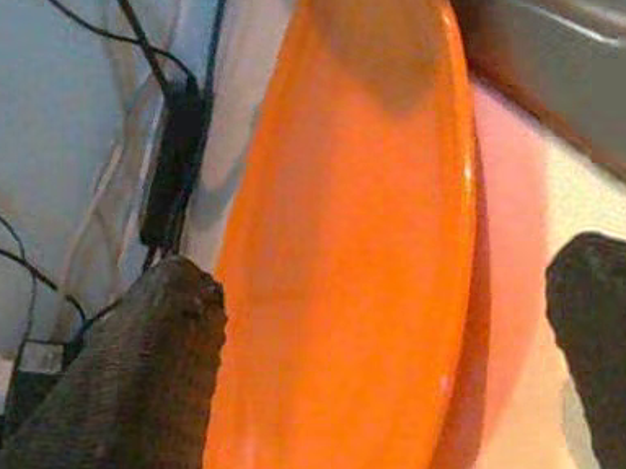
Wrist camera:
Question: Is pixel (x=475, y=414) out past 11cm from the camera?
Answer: yes

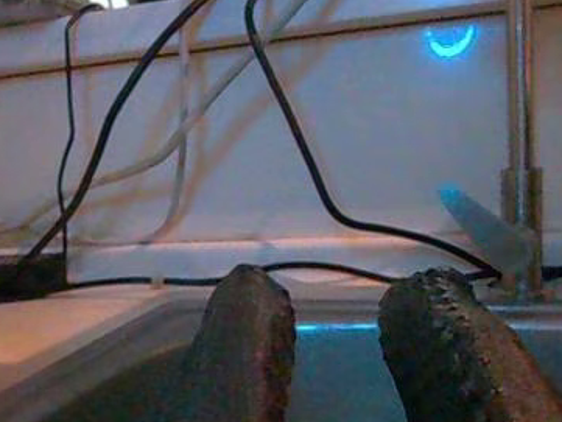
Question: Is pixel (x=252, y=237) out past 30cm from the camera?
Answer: yes

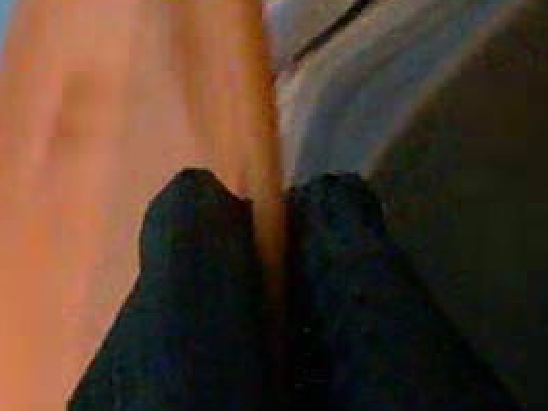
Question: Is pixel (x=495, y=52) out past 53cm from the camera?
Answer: no

